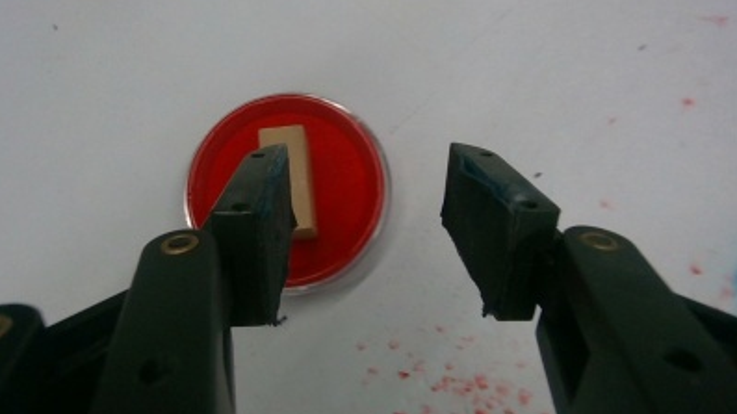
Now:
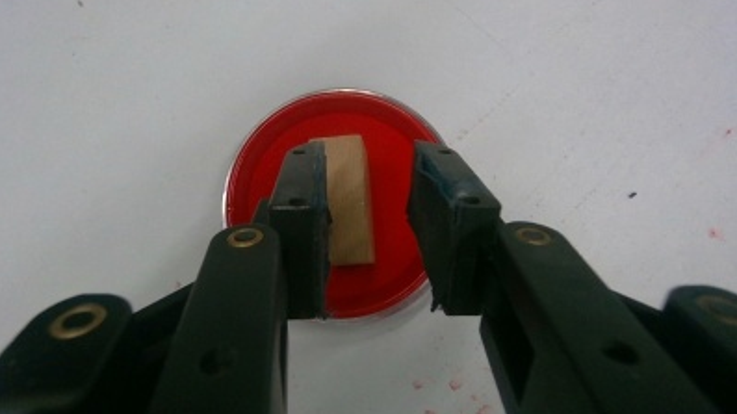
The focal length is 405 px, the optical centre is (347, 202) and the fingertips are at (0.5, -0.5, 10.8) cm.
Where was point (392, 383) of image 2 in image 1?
[339, 346]
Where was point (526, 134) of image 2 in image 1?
[447, 127]
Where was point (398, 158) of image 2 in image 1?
[336, 149]
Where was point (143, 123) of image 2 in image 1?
[113, 129]
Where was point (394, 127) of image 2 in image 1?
[332, 122]
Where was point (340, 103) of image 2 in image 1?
[287, 104]
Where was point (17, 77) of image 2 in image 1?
out of view
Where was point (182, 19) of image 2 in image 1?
[148, 39]
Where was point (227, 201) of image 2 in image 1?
[188, 191]
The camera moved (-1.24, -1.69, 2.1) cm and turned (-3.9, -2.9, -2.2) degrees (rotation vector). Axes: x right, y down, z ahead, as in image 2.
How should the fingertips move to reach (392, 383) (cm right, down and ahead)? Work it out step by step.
In image 1: (339, 346)
Lens distortion: small
With the camera's turn undone = (339, 346) rotated by (3.9, 2.9, 2.2) degrees = (355, 316)
Shift in y = 316 - 383 = -67 px
Pixels from centre = 316 - 202 = 114 px
Depth = (focal length * move down - pixels from centre * move ahead) / shift = (405 * (-1.69) - 114 * 2.1) / (-67) = (-684.45 - 239.4) / (-67) = -923.85 / (-67) = 13.8 cm
Right of the camera = (x - centre x) * depth / focal length = (392 - 347) * 13.8 / 405 = 1.5 cm
Down from the camera = (y - centre y) * depth / focal length = (383 - 202) * 13.8 / 405 = 6.2 cm
Offset = (right, down, depth) - fingertips = (1.5, 6.2, 13.8) - (0.5, -0.5, 10.8) = (1.0, 6.7, 3.0) cm
Would closing now pinch that exact spot? no
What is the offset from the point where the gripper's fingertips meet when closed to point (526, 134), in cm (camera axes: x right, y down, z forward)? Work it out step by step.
In image 1: (447, 127)
Lens distortion: small
With the camera's turn undone = (447, 127) rotated by (3.9, 2.9, 2.2) degrees = (474, 101)
Shift in x = 474 - 526 = -52 px
Pixels from centre = 474 - 347 = 127 px
Depth = (focal length * move right - pixels from centre * move ahead) / shift = (405 * (-1.24) - 127 * 2.1) / (-52) = (-502.2 - 266.7) / (-52) = -768.9 / (-52) = 14.8 cm
Right of the camera = (x - centre x) * depth / focal length = (526 - 347) * 14.8 / 405 = 6.5 cm
Down from the camera = (y - centre y) * depth / focal length = (134 - 202) * 14.8 / 405 = -2.5 cm
Offset = (right, down, depth) - fingertips = (6.5, -2.5, 14.8) - (0.5, -0.5, 10.8) = (6.0, -2.0, 4.0) cm
Would closing now pinch that exact spot? no
